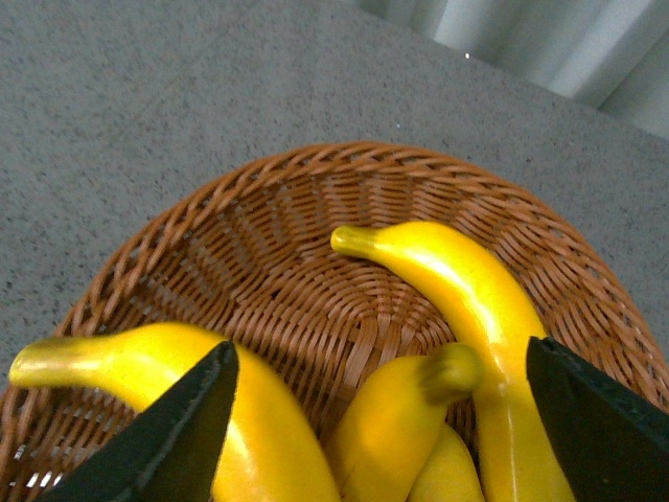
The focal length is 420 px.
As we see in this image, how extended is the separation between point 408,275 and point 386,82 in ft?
0.612

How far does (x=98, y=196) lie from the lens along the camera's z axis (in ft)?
0.842

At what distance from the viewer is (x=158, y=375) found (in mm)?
148

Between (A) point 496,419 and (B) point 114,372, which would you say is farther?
(A) point 496,419

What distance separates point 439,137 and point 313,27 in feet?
0.498

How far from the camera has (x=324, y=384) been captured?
211 mm

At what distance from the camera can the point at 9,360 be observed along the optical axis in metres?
0.210

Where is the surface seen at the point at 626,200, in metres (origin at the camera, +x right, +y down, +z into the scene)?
(0.215, -0.041, 0.304)

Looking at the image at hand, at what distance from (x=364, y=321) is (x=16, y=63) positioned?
309 millimetres

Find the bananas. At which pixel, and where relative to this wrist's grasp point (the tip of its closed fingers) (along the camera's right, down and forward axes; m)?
(464, 288), offset (0.056, -0.007, 0.106)

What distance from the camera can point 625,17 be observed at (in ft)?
1.004

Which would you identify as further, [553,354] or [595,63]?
[595,63]

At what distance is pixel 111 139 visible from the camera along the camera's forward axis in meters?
0.276

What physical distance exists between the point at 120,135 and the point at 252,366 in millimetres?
209

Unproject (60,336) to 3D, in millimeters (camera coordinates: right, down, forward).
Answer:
(-105, 31, 158)

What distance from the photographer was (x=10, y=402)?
146 millimetres

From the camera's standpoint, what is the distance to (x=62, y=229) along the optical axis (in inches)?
9.61

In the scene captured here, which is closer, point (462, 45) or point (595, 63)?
point (595, 63)
